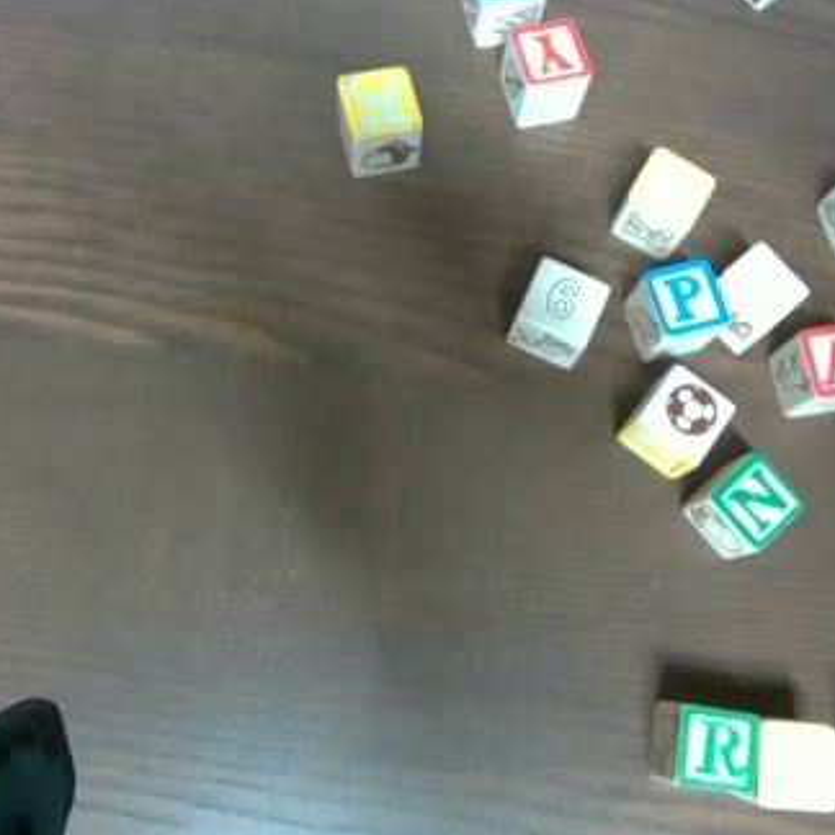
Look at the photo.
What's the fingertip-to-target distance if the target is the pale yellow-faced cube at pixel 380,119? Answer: 301 millimetres
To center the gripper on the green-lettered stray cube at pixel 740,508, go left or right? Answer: Right
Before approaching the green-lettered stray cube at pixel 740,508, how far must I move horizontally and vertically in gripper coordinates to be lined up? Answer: Right by 104 millimetres and down by 87 millimetres
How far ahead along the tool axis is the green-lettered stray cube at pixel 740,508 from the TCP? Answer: 209 millimetres
